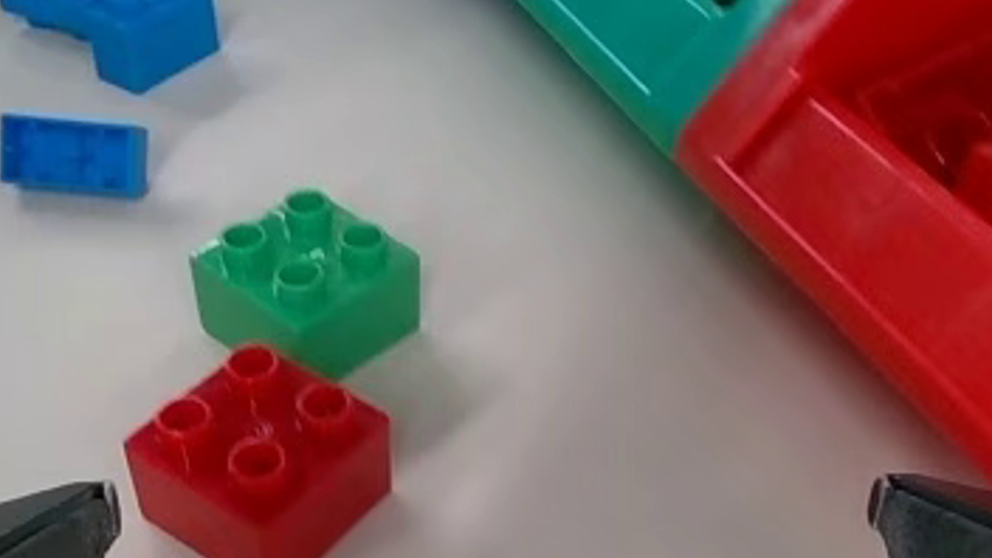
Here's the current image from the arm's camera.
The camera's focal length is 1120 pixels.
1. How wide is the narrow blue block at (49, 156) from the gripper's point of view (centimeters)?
1.6 centimeters
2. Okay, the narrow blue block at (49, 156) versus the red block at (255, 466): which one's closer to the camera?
the red block
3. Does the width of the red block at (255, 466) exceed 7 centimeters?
no
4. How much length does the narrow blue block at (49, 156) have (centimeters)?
3.3 centimeters
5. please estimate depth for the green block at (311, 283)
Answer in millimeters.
200 millimeters
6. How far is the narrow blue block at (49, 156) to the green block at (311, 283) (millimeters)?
86 millimeters
